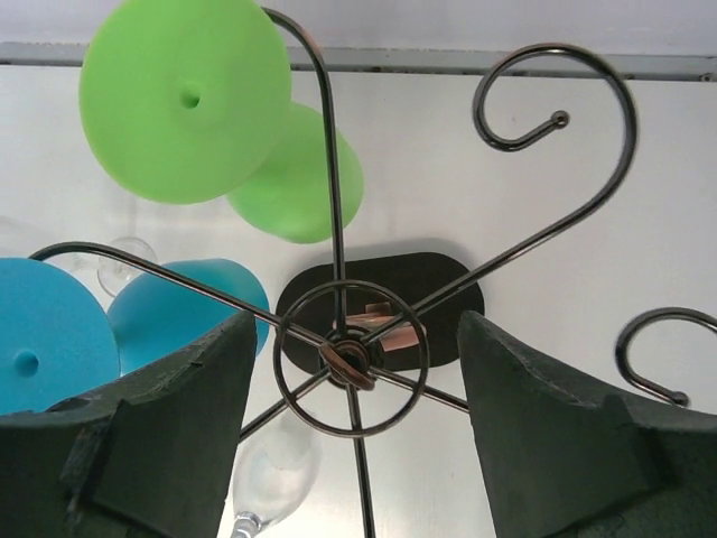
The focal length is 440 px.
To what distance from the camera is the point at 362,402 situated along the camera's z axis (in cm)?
47.3

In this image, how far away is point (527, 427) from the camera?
3.46 inches

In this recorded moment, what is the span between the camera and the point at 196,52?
0.144 meters

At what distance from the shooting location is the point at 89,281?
49.7cm

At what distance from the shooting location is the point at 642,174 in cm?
47.9

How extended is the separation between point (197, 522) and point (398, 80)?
493 mm

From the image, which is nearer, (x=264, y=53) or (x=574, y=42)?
(x=264, y=53)

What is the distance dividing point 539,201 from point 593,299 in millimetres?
121

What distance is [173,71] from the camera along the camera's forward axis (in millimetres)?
145

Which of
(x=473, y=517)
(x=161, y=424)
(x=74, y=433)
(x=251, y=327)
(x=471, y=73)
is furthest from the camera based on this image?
(x=471, y=73)

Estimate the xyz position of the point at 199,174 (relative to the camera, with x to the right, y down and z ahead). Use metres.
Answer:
(-0.055, -0.032, 0.148)

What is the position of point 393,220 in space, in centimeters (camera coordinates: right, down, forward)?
(3.5, -5.4, 48.7)

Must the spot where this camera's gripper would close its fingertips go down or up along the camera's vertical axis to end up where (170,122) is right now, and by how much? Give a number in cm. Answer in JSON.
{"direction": "up", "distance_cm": 6.6}

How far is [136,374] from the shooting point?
0.092 metres

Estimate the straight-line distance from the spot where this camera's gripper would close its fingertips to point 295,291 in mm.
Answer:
330

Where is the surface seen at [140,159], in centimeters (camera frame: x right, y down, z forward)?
(-7.5, -3.7, 14.7)

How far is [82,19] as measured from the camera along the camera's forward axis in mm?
475

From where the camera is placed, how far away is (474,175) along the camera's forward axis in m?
0.487

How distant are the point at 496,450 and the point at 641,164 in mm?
490

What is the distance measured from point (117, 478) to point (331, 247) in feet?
1.402

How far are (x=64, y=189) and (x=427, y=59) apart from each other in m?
0.452

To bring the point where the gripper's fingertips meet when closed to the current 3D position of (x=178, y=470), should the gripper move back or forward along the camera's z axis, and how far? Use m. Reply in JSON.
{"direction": "back", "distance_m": 0.064}

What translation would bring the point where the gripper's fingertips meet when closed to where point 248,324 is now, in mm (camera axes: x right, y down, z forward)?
(-34, 1, -13)

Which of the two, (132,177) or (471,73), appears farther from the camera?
(471,73)

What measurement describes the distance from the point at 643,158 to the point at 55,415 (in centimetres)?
56.6

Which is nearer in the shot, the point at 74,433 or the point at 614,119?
the point at 74,433

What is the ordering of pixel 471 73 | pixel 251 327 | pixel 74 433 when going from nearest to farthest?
1. pixel 74 433
2. pixel 251 327
3. pixel 471 73
